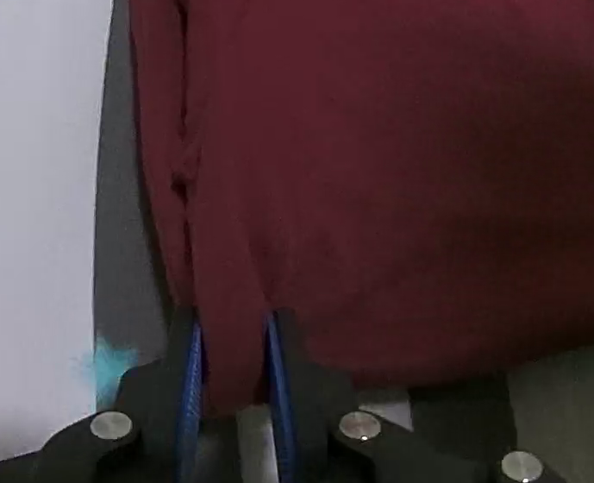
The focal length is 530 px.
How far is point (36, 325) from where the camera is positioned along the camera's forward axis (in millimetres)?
138

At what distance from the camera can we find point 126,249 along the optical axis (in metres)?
0.156

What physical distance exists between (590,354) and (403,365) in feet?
0.312

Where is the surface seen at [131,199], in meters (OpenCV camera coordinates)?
(-0.053, -0.013, 0.163)

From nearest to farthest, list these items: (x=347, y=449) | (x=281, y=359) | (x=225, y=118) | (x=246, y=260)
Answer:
(x=347, y=449)
(x=281, y=359)
(x=246, y=260)
(x=225, y=118)

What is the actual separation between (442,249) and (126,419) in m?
0.118

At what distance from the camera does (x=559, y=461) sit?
0.554 feet

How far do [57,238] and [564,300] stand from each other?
0.561ft

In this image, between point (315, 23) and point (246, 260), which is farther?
point (315, 23)

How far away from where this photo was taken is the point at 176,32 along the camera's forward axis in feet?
0.575

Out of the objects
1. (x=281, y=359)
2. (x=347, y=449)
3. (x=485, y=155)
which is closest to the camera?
(x=347, y=449)

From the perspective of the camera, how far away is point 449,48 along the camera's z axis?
0.656 ft

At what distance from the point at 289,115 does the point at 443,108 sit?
0.061 m

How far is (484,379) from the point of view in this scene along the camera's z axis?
0.576 feet

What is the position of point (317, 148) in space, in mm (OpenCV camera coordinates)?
(7, -29, 165)

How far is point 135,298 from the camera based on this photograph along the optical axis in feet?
0.497

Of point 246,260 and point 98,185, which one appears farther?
point 98,185

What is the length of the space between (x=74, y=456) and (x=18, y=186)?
110 millimetres

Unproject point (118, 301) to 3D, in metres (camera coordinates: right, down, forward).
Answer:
(-0.052, 0.018, 0.150)

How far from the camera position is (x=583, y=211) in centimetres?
18.8

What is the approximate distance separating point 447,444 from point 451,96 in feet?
0.409

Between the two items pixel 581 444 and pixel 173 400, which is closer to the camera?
pixel 173 400

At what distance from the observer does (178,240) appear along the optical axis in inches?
5.77
